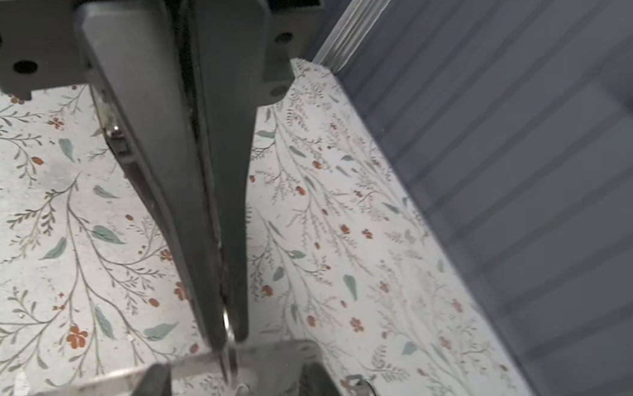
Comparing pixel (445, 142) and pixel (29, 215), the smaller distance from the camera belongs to pixel (29, 215).
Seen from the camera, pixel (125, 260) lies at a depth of 33.9 cm.
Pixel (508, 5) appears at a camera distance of 65.0 cm.
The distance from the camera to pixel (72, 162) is 35.9 cm.
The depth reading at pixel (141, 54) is 8.2 cm.
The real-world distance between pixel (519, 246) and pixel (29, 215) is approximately 61.5 cm.
